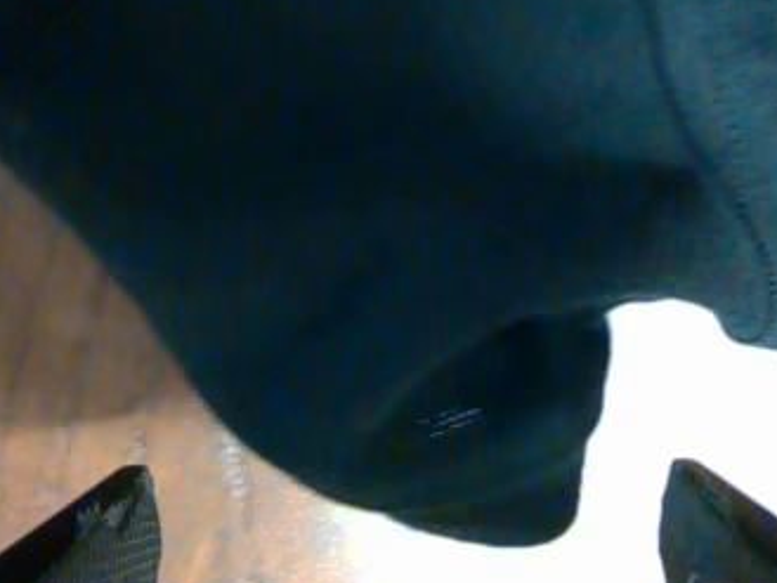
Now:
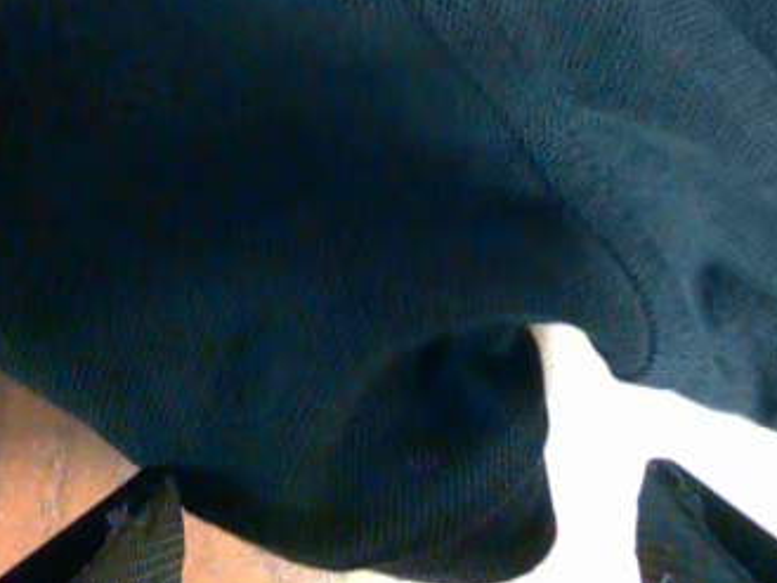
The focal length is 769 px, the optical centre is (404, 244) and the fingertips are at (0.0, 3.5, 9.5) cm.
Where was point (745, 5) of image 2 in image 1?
out of view
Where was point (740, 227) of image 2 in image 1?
out of view
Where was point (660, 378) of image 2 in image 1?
[776, 340]
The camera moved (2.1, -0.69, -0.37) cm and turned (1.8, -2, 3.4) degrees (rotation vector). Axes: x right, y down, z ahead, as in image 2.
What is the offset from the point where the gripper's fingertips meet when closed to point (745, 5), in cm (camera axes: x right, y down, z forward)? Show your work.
Match in image 1: out of view, so can't triangulate
Estimated depth ≈ 8.7 cm
Right of the camera = (x - centre x) · depth / focal length = (745 - 404) · 8.7 / 769 = 3.9 cm
Down from the camera = (y - centre y) · depth / focal length = (5 - 244) · 8.7 / 769 = -2.7 cm
From the fingertips = (right, down, depth) - fingertips = (3.9, -2.7, 8.7) - (0.0, 3.5, 9.5) = (3.9, -6.2, -0.8) cm
Between the fingers? no
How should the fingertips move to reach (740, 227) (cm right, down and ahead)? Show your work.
Match in image 1: out of view, so can't triangulate
Estimated depth ≈ 10.2 cm
Right of the camera = (x - centre x) · depth / focal length = (740 - 404) · 10.2 / 769 = 4.5 cm
Down from the camera = (y - centre y) · depth / focal length = (227 - 244) · 10.2 / 769 = -0.2 cm
From the fingertips = (right, down, depth) - fingertips = (4.5, -0.2, 10.2) - (0.0, 3.5, 9.5) = (4.5, -3.7, 0.7) cm
Between the fingers? no
